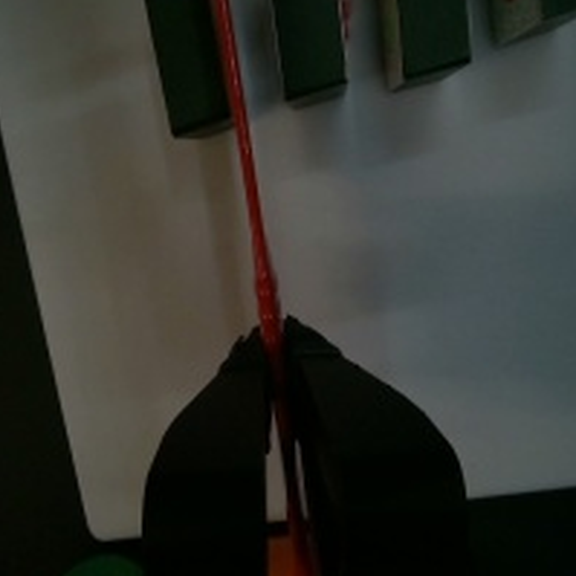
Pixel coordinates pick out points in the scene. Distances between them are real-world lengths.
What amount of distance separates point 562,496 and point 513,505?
0.75 inches

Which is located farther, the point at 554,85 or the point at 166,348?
the point at 166,348

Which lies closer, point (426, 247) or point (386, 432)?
point (386, 432)

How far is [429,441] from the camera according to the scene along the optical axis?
0.258 ft

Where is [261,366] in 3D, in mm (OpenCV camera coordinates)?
(-6, 14, 108)

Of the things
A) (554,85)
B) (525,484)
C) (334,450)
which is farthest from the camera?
(525,484)

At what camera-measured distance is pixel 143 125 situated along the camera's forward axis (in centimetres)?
18.3

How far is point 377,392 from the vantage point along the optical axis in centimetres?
9.4

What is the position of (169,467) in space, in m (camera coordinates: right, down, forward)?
(-0.020, 0.022, 0.074)

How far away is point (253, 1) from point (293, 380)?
0.117m

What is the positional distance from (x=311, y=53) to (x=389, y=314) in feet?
0.276

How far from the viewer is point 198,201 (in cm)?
18.6

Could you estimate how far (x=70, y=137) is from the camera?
18.7 cm

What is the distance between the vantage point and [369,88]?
172 millimetres

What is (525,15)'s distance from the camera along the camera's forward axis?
0.141 m

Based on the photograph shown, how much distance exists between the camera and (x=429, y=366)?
186 mm

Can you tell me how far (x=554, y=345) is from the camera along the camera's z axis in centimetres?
18.1

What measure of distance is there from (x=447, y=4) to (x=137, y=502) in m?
0.197

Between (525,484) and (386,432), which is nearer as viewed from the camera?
(386,432)

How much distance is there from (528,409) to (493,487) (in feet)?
0.093

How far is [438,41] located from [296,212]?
0.070 metres

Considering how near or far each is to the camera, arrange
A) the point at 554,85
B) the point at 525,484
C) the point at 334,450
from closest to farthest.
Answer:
the point at 334,450, the point at 554,85, the point at 525,484

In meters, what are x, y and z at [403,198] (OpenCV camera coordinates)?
(0.044, -0.026, 0.178)
